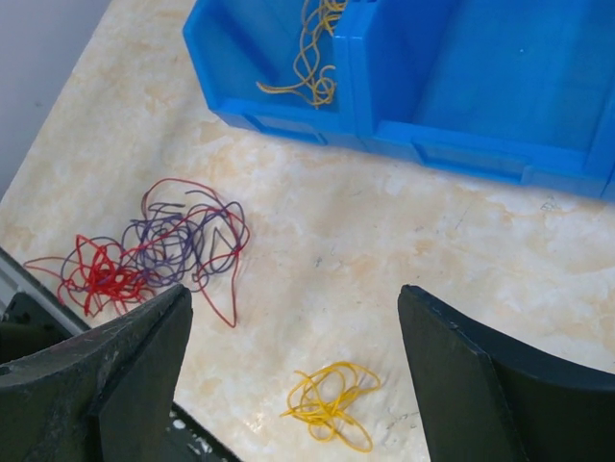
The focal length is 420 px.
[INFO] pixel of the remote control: Not in the image.
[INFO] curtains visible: No.
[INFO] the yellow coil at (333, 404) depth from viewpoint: 0.301 m.
